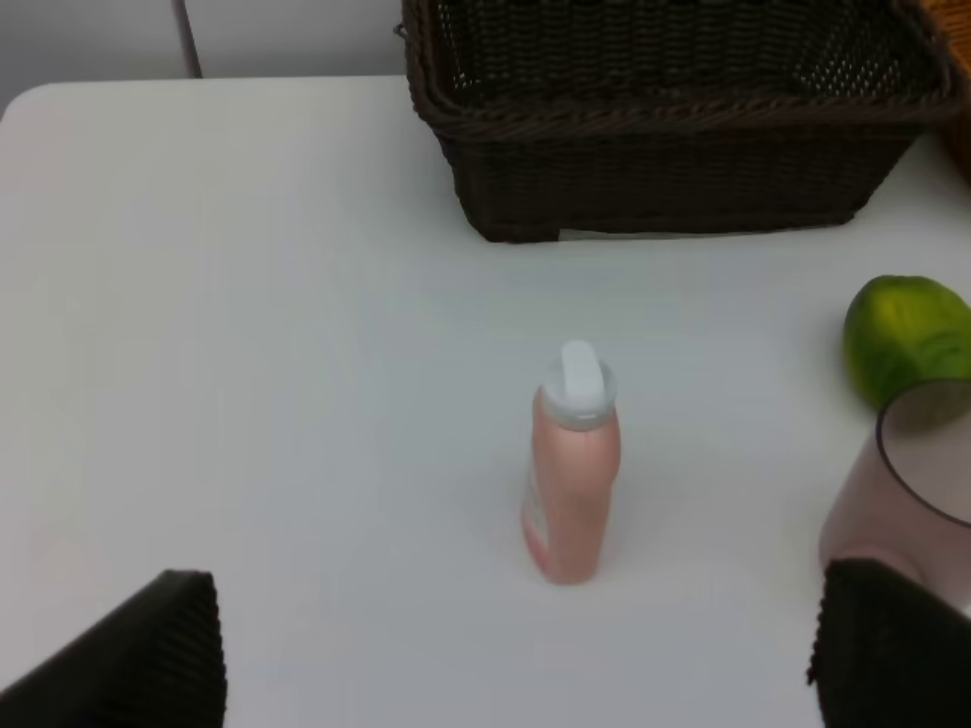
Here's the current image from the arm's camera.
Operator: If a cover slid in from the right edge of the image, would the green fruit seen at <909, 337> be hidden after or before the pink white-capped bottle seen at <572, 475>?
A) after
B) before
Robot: B) before
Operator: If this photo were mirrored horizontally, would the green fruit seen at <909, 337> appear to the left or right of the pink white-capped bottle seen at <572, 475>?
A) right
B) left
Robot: B) left
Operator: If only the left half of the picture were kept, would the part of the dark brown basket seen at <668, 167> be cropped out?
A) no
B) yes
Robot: B) yes
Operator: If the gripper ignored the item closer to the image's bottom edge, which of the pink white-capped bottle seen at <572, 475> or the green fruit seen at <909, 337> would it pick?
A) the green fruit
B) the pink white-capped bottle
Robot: A) the green fruit
